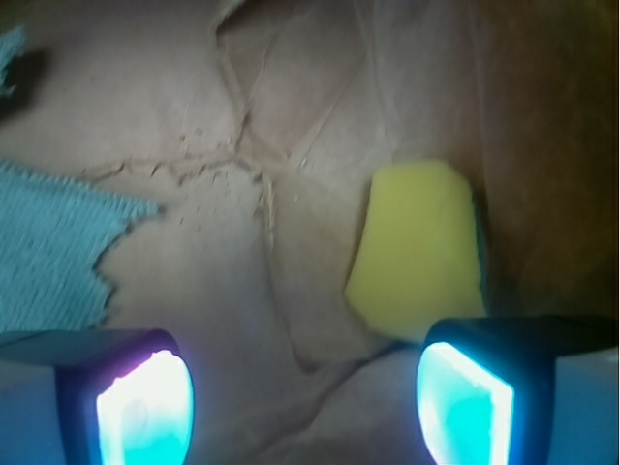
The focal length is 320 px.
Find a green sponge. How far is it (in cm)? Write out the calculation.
Position in the image: (417, 273)
Opposite edges: (358, 254), (478, 248)
Size in the image = sqrt((478 - 358)**2 + (254 - 248)**2) = 120 px
Actual size ~ 3.8 cm
Distance = focal length * actual size / size in the image = 320 * 3.8 / 120 = 10.1 cm
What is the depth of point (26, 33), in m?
0.09
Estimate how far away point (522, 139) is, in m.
0.09
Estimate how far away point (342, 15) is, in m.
0.11
